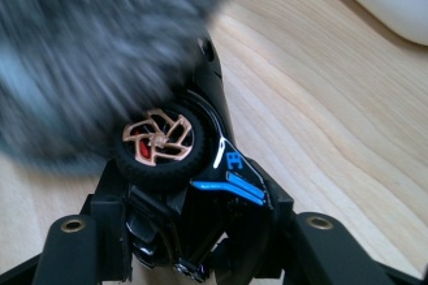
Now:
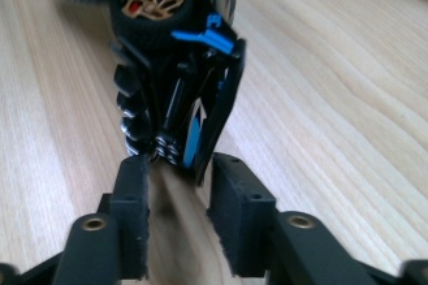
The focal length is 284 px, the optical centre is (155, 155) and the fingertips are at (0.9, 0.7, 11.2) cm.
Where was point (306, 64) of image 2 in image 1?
[297, 126]
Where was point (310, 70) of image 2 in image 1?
[301, 133]
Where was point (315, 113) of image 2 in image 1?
[307, 181]
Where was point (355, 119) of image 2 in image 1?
[348, 186]
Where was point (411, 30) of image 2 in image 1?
[400, 86]
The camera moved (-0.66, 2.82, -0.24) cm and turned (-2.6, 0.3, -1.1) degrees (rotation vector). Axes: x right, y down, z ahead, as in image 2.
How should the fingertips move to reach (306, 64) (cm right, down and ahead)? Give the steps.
In image 1: (297, 126)
Lens distortion: small
Without the rotation = (297, 126) rotated by (2.6, -0.3, 1.1) degrees = (297, 116)
Parallax in y = 116 − 64 = 52 px
Pixels from centre = 116 − 155 = -39 px
Depth = (focal length × move down − pixels from centre × move ahead) ÷ parallax = (284 × 2.82 − (-39) × (-0.24)) ÷ 52 = (800.88 − 9.36) ÷ 52 = 791.52 ÷ 52 = 15.2 cm
Right of the camera = (x − centre x) × depth ÷ focal length = (306 − 155) × 15.2 ÷ 284 = 8.1 cm
Down from the camera = (y − centre y) × depth ÷ focal length = (64 − 155) × 15.2 ÷ 284 = -4.9 cm
From the fingertips = (right, down, depth) − fingertips = (8.1, -4.9, 15.2) − (0.9, 0.7, 11.2) = (7.2, -5.6, 4.0) cm
Between the fingers? no
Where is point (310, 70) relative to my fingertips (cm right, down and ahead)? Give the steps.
In image 1: (301, 133)
Lens distortion: small
Without the rotation = (301, 133) rotated by (2.6, -0.3, 1.1) degrees = (300, 123)
Parallax in y = 123 − 70 = 53 px
Pixels from centre = 123 − 155 = -32 px
Depth = (focal length × move down − pixels from centre × move ahead) ÷ parallax = (284 × 2.82 − (-32) × (-0.24)) ÷ 53 = (800.88 − 7.68) ÷ 53 = 793.2 ÷ 53 = 15.0 cm
Right of the camera = (x − centre x) × depth ÷ focal length = (310 − 155) × 15.0 ÷ 284 = 8.2 cm
Down from the camera = (y − centre y) × depth ÷ focal length = (70 − 155) × 15.0 ÷ 284 = -4.5 cm
From the fingertips = (right, down, depth) − fingertips = (8.2, -4.5, 15.0) − (0.9, 0.7, 11.2) = (7.3, -5.2, 3.8) cm
Between the fingers? no
